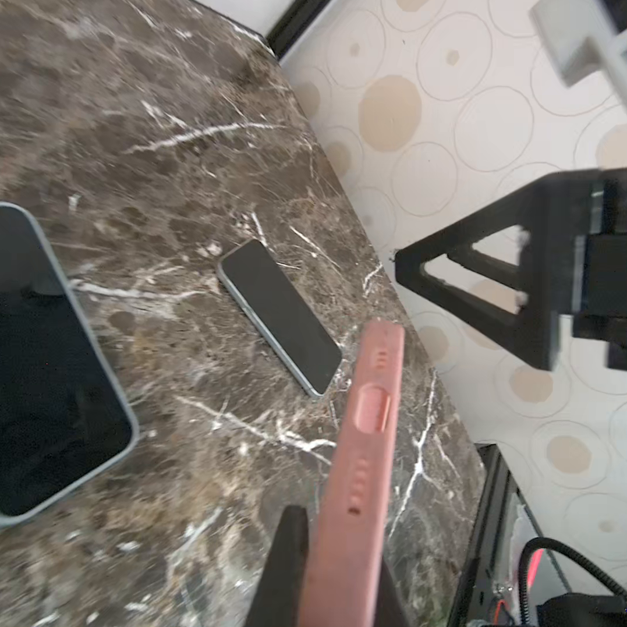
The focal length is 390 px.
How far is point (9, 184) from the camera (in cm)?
23.8
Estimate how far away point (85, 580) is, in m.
0.19
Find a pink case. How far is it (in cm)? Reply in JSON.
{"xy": [345, 553], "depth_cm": 5.9}
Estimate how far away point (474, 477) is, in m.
0.53
